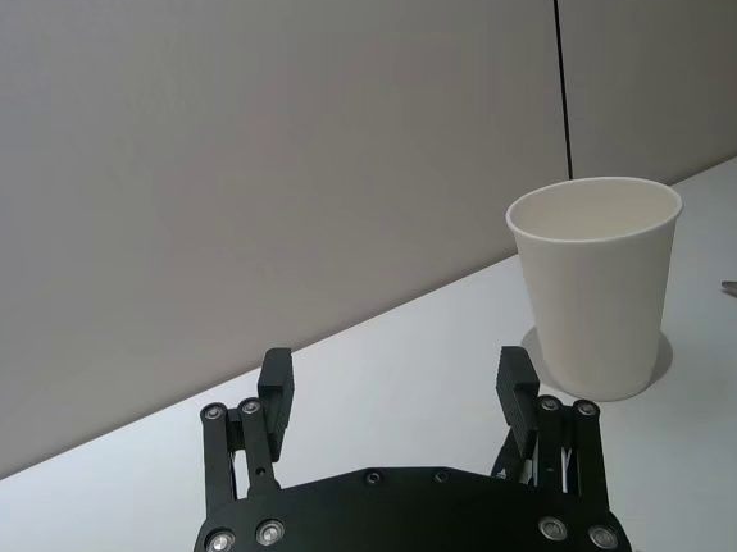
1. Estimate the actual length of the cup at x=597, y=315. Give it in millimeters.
It measures roughly 129 millimeters.
